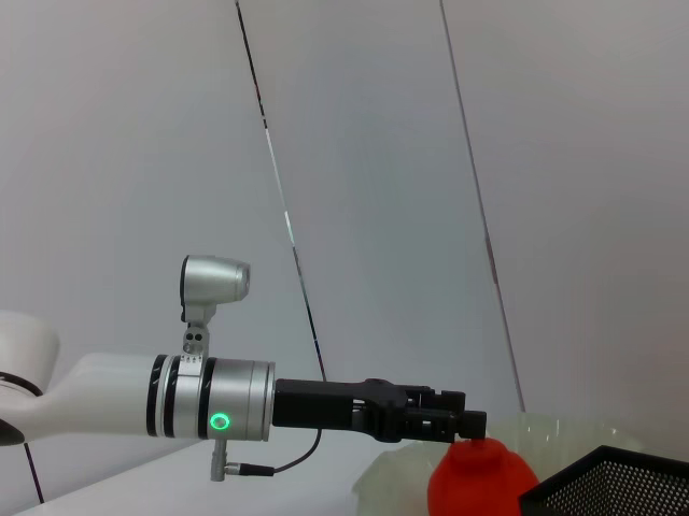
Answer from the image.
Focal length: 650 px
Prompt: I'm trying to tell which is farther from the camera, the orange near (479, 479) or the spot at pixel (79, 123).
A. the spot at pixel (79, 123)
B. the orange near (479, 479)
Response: A

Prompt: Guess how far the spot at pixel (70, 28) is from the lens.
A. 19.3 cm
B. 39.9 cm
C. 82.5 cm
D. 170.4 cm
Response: C

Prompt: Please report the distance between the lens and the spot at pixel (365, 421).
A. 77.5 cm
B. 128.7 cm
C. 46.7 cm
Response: C

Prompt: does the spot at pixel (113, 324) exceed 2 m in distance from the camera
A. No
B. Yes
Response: A

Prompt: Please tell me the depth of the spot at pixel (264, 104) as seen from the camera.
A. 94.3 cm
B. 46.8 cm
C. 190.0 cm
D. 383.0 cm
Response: A

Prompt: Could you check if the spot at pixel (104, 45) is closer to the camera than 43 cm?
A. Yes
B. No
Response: B

